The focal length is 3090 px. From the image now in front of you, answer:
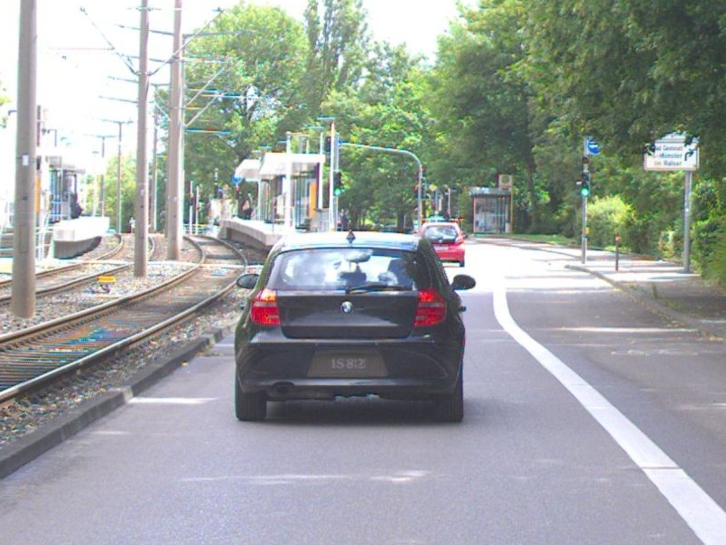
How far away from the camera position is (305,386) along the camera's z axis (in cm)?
2212

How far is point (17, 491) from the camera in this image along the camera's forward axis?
16946mm

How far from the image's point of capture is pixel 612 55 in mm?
46831

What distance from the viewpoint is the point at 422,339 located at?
864 inches

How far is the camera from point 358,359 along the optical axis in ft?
72.6
